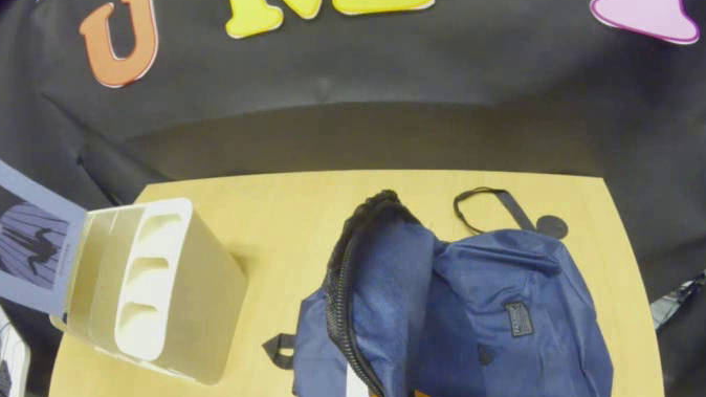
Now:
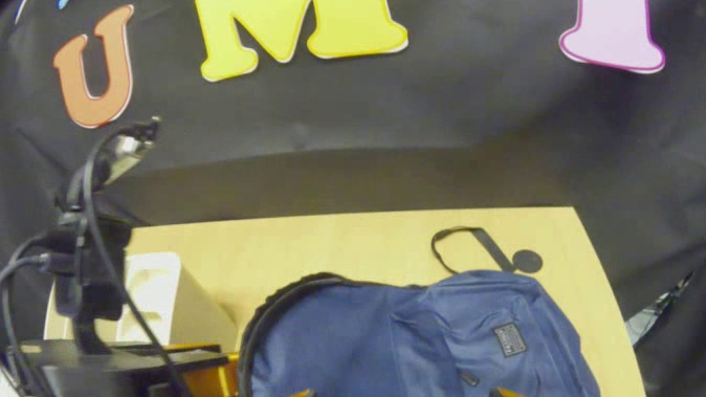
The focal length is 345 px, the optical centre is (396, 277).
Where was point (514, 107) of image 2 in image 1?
[544, 68]
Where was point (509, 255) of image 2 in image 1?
[533, 219]
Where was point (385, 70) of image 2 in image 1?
[412, 27]
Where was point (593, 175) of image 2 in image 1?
[624, 146]
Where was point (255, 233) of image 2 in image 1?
[275, 187]
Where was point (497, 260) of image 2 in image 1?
[520, 223]
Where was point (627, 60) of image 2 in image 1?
[661, 29]
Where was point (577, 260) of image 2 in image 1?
[604, 233]
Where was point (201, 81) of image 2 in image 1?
[226, 38]
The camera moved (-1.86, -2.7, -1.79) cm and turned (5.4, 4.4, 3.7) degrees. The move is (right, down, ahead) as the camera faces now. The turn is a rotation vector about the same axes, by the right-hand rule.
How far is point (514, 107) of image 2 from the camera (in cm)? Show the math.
Same point in image 1: (544, 68)
Lens distortion: too large to triangulate
Depth ≈ 47.7 cm
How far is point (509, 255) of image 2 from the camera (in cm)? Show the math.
Same point in image 1: (533, 219)
Lens distortion: too large to triangulate
Depth ≈ 61.9 cm
